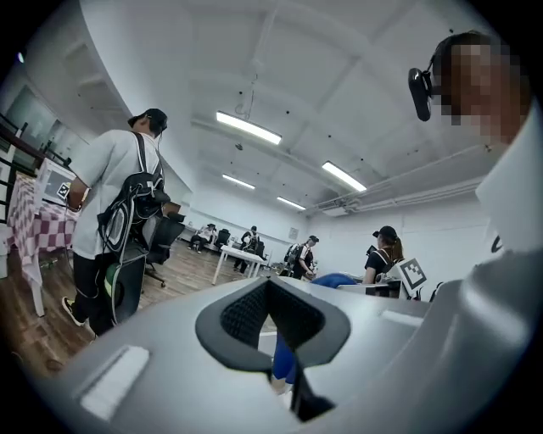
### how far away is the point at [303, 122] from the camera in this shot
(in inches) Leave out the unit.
91.5

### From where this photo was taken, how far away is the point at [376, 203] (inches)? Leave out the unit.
106.4

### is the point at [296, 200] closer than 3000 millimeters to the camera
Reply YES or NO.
NO.

